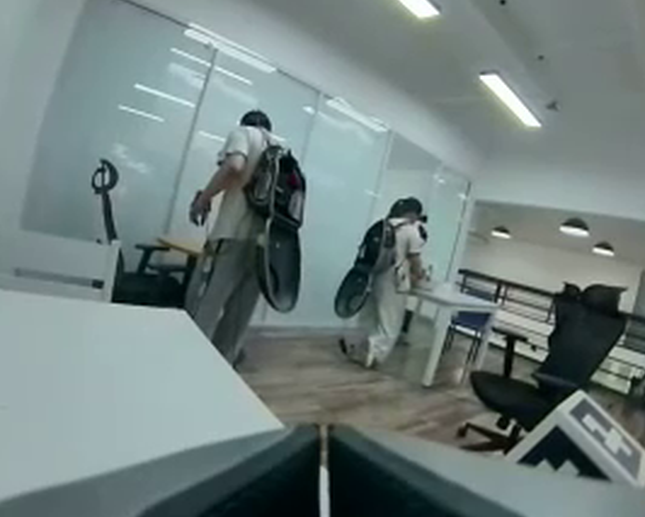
Farther one, the surface at (x=430, y=105) or the surface at (x=384, y=57)?
the surface at (x=430, y=105)
How much distance separates the camera from the surface at (x=224, y=49), in centimeters?
about 256 centimeters
Give the depth of the surface at (x=311, y=309) relative to the camera. Answer in centimeters.
about 364 centimeters
which is deeper the surface at (x=110, y=425) or the surface at (x=609, y=163)
the surface at (x=609, y=163)
Calculate the distance from the surface at (x=609, y=163) to the surface at (x=105, y=52). Answer in centimeters.
about 536 centimeters
What depth does the camera see the surface at (x=105, y=52) at, in centimeters?
about 205 centimeters
